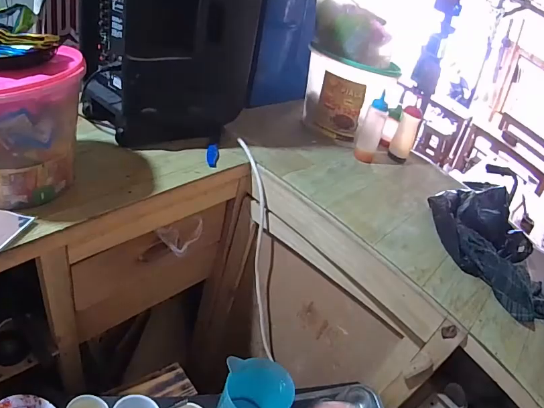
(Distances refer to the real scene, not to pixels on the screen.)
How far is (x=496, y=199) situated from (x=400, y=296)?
0.400 meters

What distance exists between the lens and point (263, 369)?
2.107ft

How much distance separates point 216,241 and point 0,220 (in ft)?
1.802

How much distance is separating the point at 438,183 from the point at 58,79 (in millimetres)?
962

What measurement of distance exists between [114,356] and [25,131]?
2.192 ft

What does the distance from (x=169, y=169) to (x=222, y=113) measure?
20.4cm

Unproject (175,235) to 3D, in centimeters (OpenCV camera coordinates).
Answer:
(-19.7, 6.4, 82.9)

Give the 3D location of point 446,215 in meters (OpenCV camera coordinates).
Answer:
(0.411, 0.016, 0.901)

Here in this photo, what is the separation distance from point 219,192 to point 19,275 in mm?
474

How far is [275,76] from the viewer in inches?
49.37

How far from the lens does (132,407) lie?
2.198 feet

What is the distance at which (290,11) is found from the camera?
4.029ft

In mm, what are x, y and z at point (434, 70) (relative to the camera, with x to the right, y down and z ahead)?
(1744, -1364, 3897)

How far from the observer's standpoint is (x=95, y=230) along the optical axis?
2.223ft

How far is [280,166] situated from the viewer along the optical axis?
933mm

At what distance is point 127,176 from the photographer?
30.34 inches

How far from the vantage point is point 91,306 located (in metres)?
0.777

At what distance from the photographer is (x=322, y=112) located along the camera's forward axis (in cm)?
110.7
